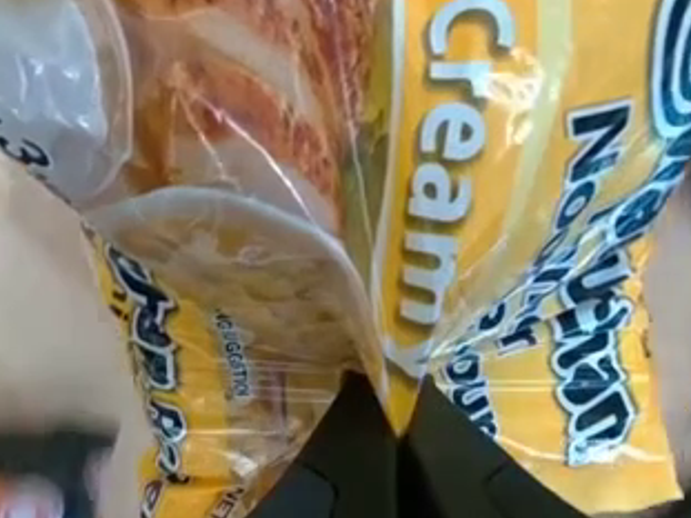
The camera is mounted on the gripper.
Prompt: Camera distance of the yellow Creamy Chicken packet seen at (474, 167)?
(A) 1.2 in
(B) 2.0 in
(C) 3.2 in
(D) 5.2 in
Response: (C)

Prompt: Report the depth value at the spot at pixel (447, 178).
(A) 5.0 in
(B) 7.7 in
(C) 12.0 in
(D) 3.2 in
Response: (D)

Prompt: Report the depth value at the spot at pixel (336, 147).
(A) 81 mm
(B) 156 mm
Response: (A)

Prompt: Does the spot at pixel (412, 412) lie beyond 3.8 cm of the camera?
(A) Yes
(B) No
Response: (A)

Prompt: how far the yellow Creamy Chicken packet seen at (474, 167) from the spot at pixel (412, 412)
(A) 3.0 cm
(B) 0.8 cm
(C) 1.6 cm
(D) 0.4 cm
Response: (A)

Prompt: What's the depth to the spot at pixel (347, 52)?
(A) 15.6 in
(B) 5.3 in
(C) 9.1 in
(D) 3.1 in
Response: (D)

